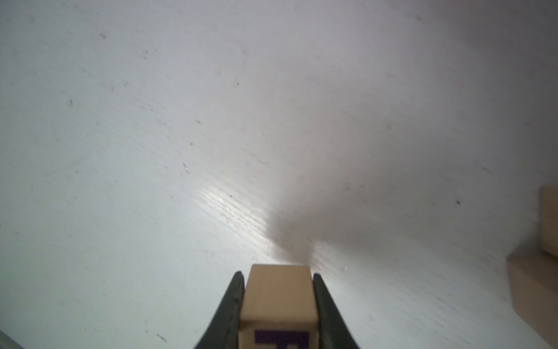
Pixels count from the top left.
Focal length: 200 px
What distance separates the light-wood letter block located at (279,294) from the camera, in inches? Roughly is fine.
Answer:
The light-wood letter block located at (279,294) lies at roughly 3 inches from the camera.
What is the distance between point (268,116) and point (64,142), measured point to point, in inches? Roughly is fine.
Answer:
The distance of point (268,116) from point (64,142) is about 6 inches.
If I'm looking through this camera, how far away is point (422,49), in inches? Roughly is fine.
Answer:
The depth of point (422,49) is 3 inches.
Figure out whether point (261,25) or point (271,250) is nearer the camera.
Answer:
Comparing point (271,250) and point (261,25), the smaller distance from the camera belongs to point (261,25).
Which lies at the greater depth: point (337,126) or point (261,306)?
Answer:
For point (337,126) versus point (261,306), the deeper object is point (337,126).
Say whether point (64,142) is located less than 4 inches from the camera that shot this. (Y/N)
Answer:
N.
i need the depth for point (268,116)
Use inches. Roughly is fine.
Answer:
From the viewpoint of this photo, point (268,116) is 4 inches away.
